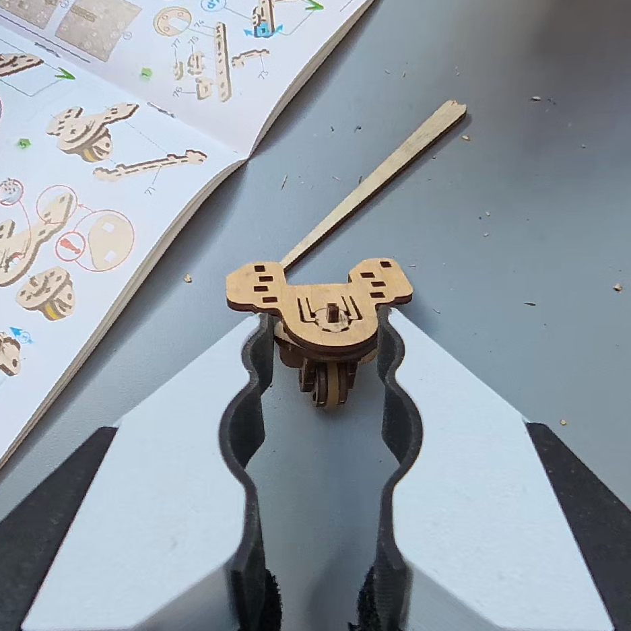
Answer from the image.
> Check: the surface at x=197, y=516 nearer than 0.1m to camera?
Yes.
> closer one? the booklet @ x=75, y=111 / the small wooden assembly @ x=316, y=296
The small wooden assembly.
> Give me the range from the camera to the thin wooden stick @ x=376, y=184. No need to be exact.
0.19m.
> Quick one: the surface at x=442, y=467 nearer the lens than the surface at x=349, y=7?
Yes.
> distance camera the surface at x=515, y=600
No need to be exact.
0.06m.
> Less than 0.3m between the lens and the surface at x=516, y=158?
Yes.
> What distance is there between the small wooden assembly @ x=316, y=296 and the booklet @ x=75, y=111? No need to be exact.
0.12m.
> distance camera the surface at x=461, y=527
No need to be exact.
0.07m.
